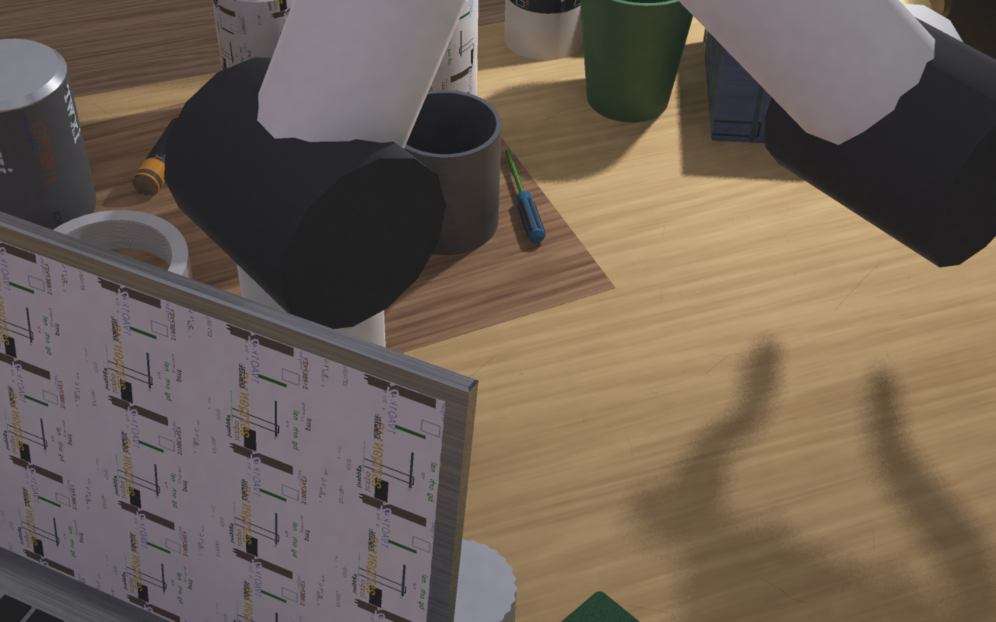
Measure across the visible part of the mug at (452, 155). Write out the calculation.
Real size ≈ 10.3 cm
Edge pixels: (452, 90), (452, 254)
Size in the image = 254 - 90 = 164 px
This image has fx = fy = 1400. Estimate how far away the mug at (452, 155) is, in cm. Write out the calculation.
Depth = focal length · real size / size in the image = 1400 · 10.3 / 164 = 87.9 cm
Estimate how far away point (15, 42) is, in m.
0.850
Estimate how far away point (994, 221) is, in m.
0.626
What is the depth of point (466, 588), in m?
0.666
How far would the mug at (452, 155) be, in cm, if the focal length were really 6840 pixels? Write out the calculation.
Depth = focal length · real size / size in the image = 6840 · 10.3 / 164 = 429.6 cm
